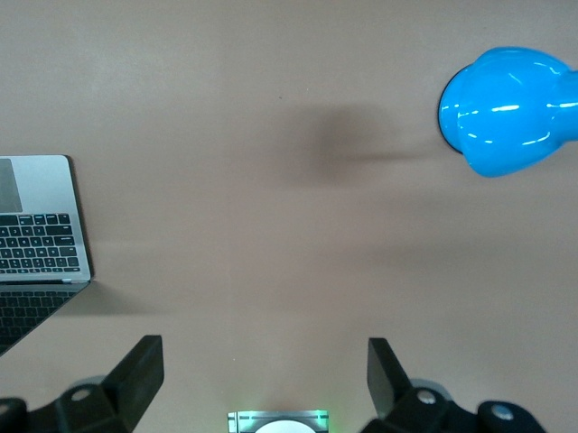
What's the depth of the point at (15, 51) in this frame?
49.1 centimetres
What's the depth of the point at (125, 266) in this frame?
58.4 centimetres
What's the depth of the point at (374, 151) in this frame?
54.2 centimetres
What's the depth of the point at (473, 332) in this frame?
63.6 centimetres
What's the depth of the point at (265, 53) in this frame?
50.0 centimetres
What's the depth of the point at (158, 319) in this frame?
61.3 centimetres
